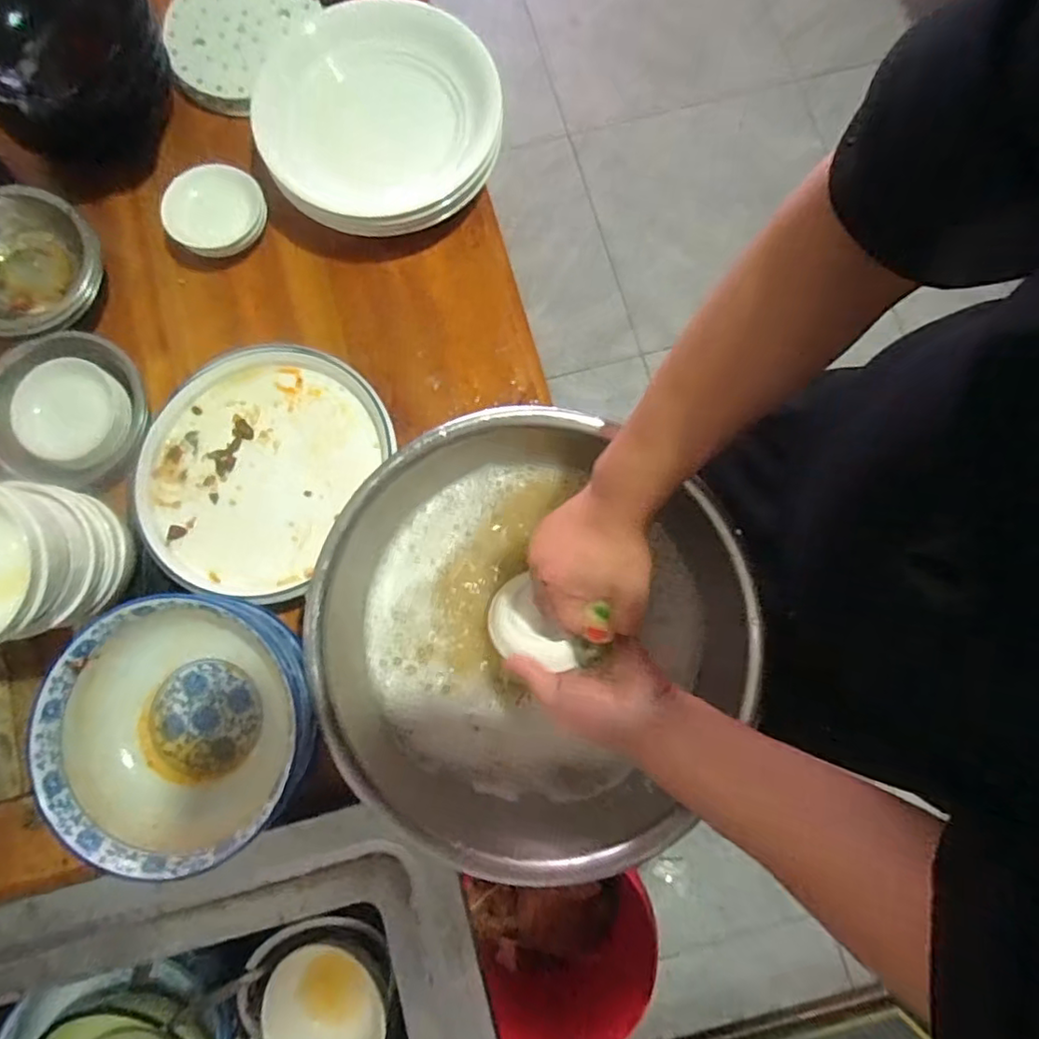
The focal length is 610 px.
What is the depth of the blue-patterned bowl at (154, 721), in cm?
49.6
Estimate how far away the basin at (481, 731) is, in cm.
52.9
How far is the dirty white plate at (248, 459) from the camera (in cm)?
58.5
